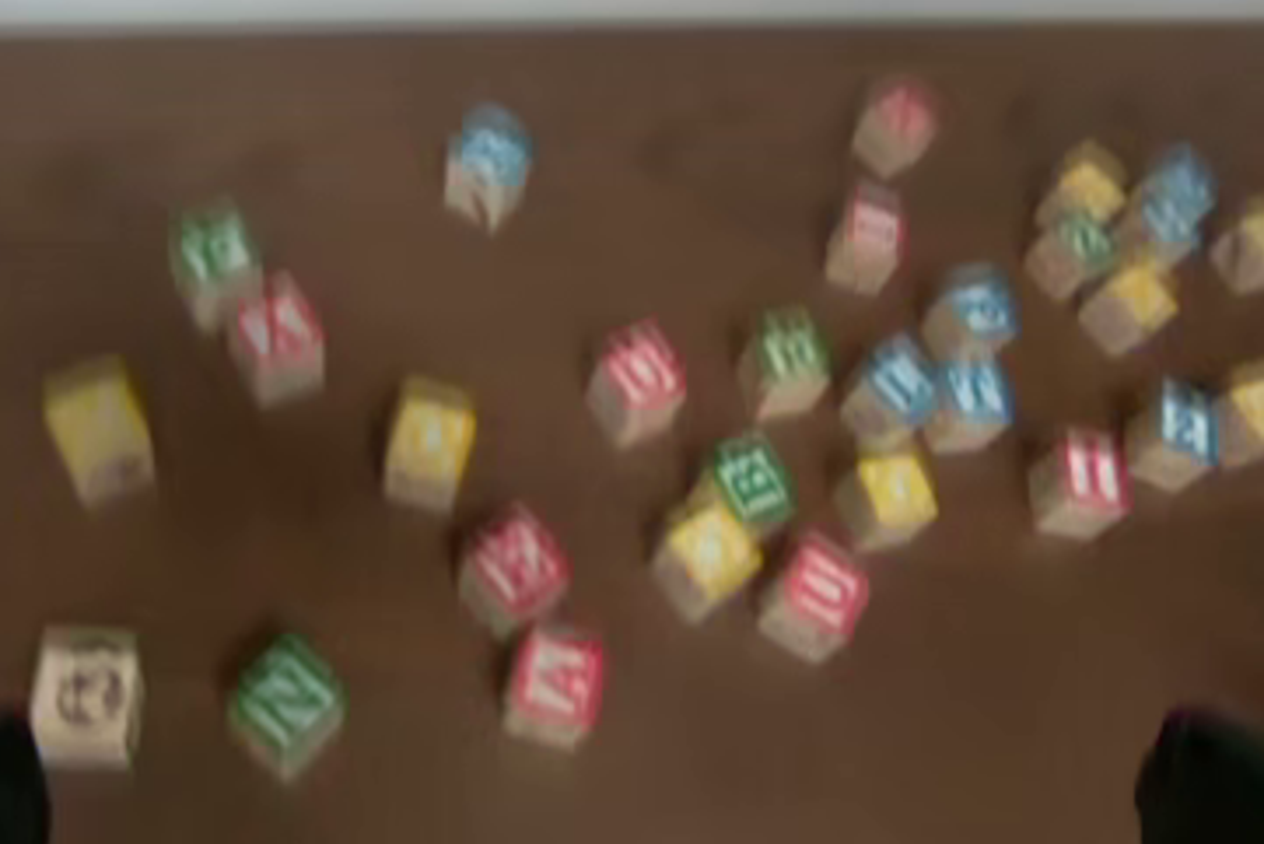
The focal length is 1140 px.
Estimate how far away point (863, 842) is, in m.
0.438
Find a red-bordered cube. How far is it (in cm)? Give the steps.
Position in the image: (554, 695)
Opposite edges: (542, 742), (569, 633)
Span in the image = sqrt((569 - 542)^2 + (742 - 633)^2) = 112 px
Actual span ≈ 4.1 cm
Depth = focal length * actual span / span in the image = 1140 * 4.1 / 112 = 41.7 cm
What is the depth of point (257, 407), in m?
0.479
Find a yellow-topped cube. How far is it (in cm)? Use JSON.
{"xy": [428, 439], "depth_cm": 45.3}
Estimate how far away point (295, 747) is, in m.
0.388
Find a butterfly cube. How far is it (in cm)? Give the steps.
Position in the image: (89, 688)
Opposite edges: (34, 694), (142, 700)
Span in the image = sqrt((142 - 34)^2 + (700 - 694)^2) = 108 px
Actual span ≈ 3.5 cm
Depth = focal length * actual span / span in the image = 1140 * 3.5 / 108 = 36.9 cm
